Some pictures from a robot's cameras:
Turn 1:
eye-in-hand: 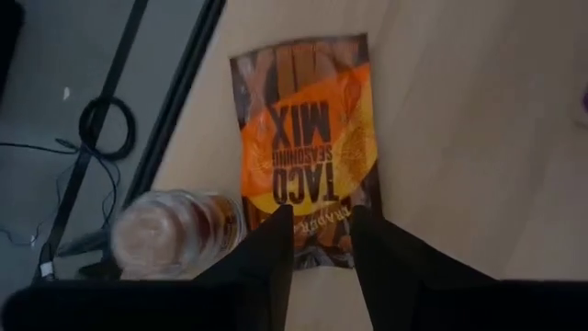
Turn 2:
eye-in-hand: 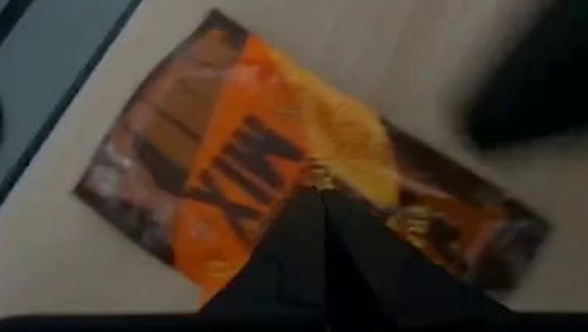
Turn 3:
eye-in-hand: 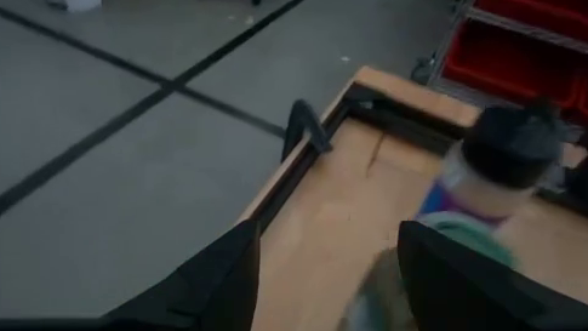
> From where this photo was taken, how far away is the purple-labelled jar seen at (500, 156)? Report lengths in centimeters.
19.6 cm
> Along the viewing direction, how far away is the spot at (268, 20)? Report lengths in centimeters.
268.9 cm
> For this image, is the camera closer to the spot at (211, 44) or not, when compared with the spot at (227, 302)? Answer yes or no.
no
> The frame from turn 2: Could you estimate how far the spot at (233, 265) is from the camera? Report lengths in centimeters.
14.4 cm
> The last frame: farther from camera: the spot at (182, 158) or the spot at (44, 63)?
the spot at (44, 63)
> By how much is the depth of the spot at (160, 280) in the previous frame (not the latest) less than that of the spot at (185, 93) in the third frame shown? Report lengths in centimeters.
178.0 cm
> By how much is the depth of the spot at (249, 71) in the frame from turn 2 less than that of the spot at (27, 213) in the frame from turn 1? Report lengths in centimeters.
124.4 cm
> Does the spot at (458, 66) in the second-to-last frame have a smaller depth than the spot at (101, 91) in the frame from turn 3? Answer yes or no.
yes
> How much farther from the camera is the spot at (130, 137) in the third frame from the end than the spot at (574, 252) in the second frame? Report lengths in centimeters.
115.7 cm
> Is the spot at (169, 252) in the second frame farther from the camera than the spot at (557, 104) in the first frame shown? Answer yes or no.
no
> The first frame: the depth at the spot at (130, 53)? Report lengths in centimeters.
132.8 cm
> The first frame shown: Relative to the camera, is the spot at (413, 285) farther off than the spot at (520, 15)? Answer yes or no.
no
